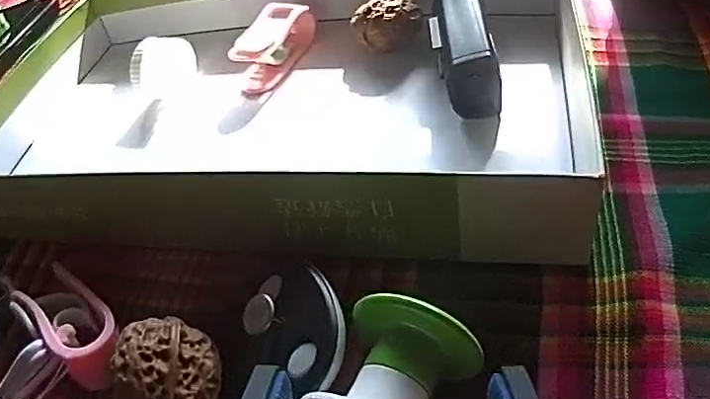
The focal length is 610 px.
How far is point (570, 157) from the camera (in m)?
0.197
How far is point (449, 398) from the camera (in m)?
0.150
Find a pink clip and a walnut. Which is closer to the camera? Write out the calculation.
Pink clip: at (276, 41), depth ≈ 24.0 cm
Walnut: at (166, 367), depth ≈ 14.0 cm
Comparison: 14.0 < 24.0
Answer: walnut
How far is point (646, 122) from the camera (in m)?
0.207
